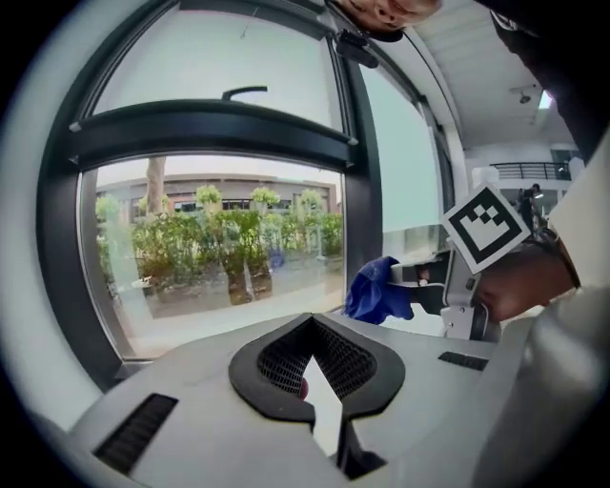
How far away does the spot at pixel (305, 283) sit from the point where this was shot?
533 mm

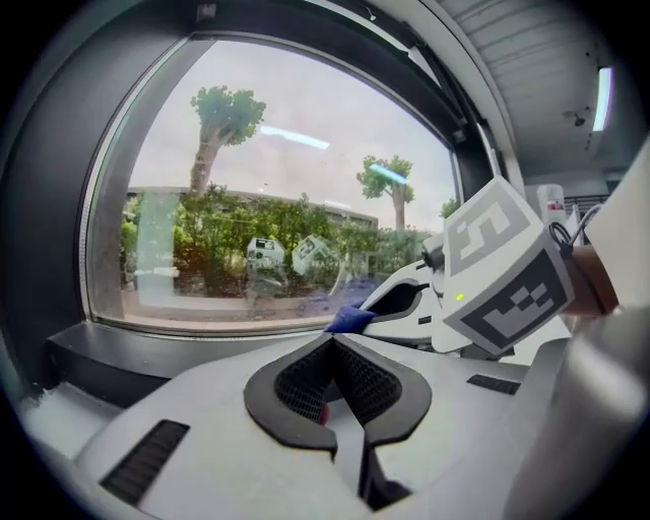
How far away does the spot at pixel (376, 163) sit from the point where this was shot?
302 mm

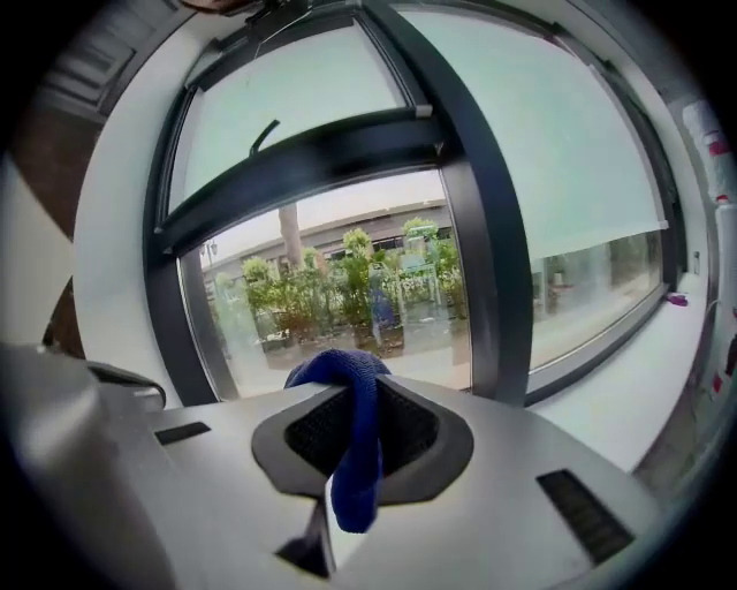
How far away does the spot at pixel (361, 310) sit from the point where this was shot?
433 mm

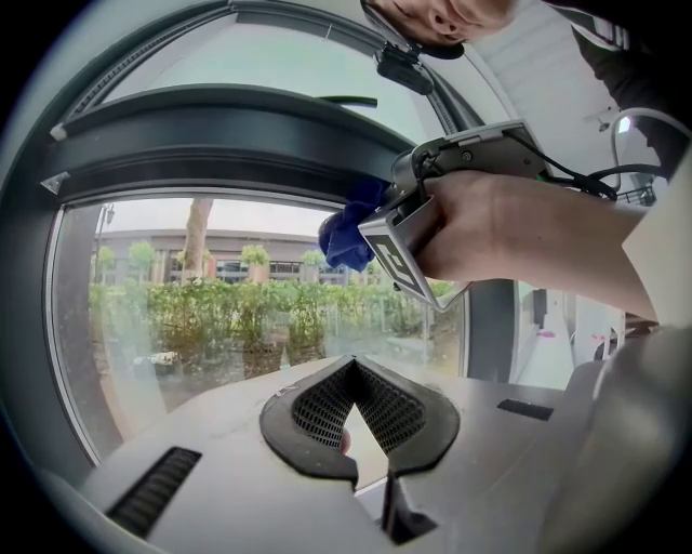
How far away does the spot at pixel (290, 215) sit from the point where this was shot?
232 mm

